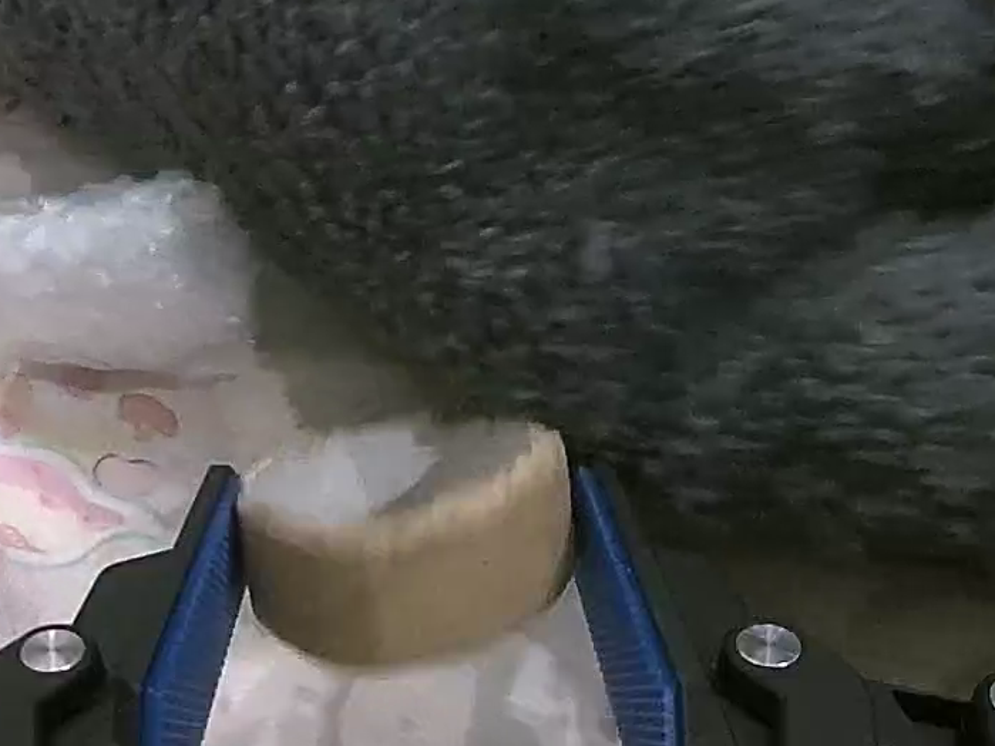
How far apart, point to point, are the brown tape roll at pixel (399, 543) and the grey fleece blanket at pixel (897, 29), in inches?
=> 3.8
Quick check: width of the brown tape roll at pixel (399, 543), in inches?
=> 1.7
